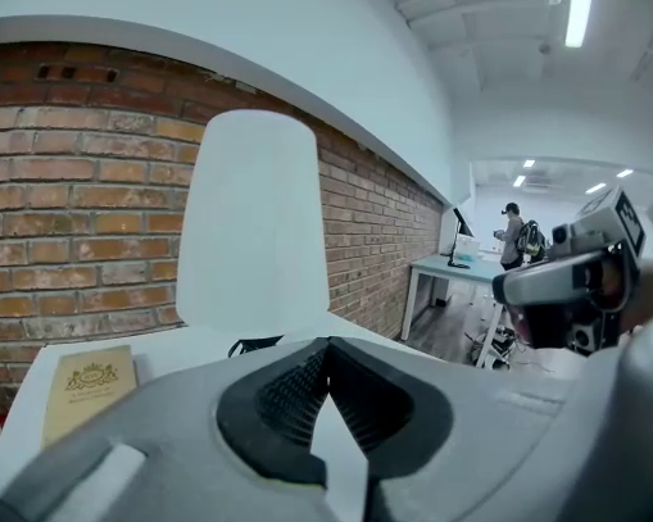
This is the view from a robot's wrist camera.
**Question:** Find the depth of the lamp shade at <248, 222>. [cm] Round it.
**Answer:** 13 centimetres.

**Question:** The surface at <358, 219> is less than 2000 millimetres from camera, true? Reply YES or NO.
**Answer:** YES.

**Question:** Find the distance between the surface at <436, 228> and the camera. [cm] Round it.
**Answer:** 219 centimetres.

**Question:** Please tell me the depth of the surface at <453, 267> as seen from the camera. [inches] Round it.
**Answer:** 60 inches.

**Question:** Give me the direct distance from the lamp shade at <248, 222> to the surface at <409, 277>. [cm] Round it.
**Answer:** 174 centimetres.

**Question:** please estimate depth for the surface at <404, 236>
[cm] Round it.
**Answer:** 143 centimetres.

